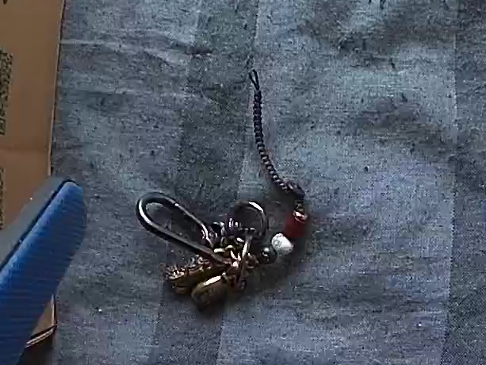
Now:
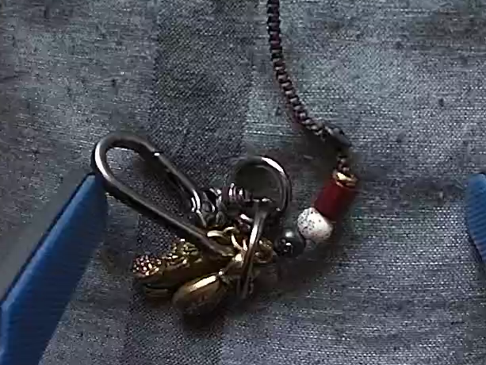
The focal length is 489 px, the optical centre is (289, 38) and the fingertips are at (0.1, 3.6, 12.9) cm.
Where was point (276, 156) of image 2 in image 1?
[258, 201]
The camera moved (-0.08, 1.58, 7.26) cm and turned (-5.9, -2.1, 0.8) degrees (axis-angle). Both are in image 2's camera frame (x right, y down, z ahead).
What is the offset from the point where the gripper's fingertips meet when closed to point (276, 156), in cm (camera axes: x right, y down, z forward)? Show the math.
In image 1: (258, 201)
Lens distortion: small
With the camera's turn undone = (258, 201) rotated by (5.9, 2.1, -0.8) degrees = (278, 147)
Parallax in y = 147 - 156 = -9 px, too small to triangulate
Depth ~ 11.9 cm
Right of the camera = (x - centre x) * depth / focal length = (276 - 289) * 11.9 / 489 = -0.3 cm
Down from the camera = (y - centre y) * depth / focal length = (156 - 38) * 11.9 / 489 = 2.9 cm
Offset = (right, down, depth) - fingertips = (-0.3, 2.9, 11.9) - (0.1, 3.6, 12.9) = (-0.4, -0.7, -1.0) cm
Between the fingers? yes
